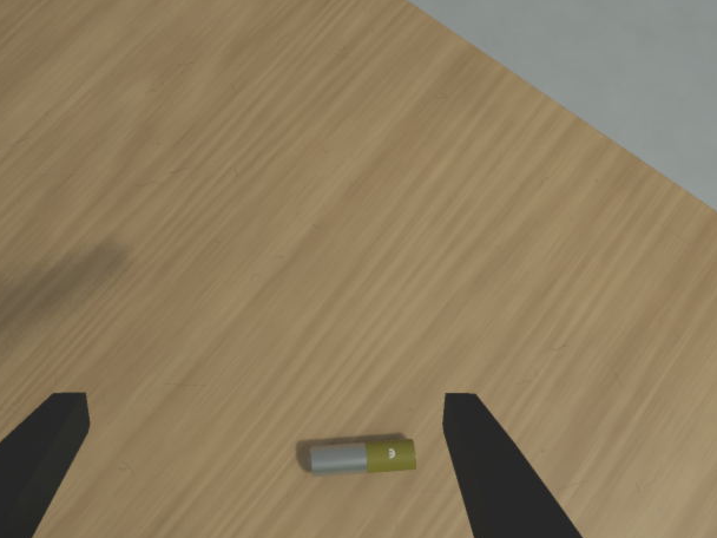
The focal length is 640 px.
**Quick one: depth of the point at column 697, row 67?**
Roughly 115.9 cm from the viewpoint.

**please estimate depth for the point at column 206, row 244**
It's about 34.4 cm away.

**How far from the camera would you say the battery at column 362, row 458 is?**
Close to 30.7 cm.

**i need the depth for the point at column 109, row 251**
The depth is 34.1 cm.

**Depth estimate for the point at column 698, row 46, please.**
Somewhere near 116.9 cm.

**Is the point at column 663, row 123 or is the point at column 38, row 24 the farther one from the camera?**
The point at column 663, row 123 lies farther out.

